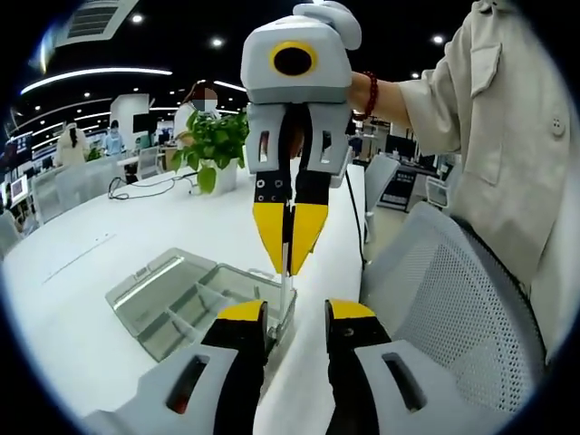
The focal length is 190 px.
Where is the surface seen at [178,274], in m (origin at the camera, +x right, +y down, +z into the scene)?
(-0.176, 0.087, 0.241)

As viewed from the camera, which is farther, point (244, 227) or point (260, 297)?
point (244, 227)

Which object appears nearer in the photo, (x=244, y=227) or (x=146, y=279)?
(x=146, y=279)

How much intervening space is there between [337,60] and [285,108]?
57 mm

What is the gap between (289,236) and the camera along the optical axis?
0.12 m

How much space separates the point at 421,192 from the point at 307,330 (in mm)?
3222

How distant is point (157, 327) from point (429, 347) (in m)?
0.29

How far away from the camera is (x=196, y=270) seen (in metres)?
0.25

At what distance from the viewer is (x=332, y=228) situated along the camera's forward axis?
46.9 cm

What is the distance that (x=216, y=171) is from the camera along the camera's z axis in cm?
60.6

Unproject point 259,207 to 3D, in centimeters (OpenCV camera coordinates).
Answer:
(-2.2, -0.6, 12.1)

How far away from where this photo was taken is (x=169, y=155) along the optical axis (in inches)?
126.49

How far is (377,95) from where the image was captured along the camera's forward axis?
18.3 centimetres

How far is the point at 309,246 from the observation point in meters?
0.11

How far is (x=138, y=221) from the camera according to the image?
0.42 meters

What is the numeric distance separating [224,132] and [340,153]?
56.7cm

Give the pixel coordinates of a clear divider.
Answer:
[286, 292]

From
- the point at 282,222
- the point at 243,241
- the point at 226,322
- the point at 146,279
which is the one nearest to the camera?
the point at 226,322
